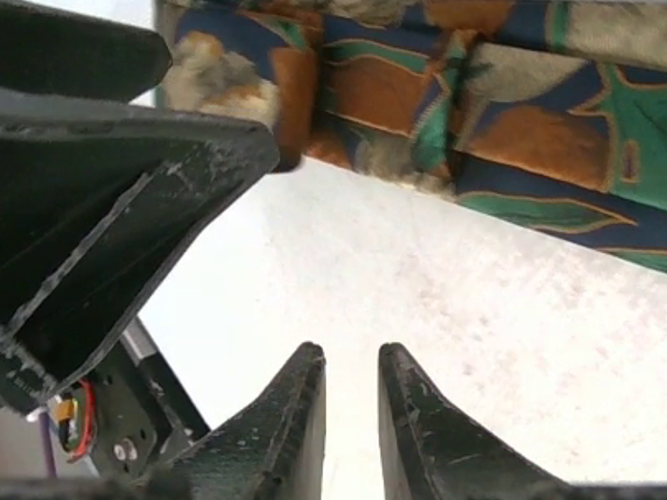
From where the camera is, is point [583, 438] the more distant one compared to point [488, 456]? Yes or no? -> Yes.
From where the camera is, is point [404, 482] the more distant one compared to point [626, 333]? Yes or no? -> No.
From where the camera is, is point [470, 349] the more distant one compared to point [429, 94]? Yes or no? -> Yes.
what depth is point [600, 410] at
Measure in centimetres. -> 21.4 centimetres.
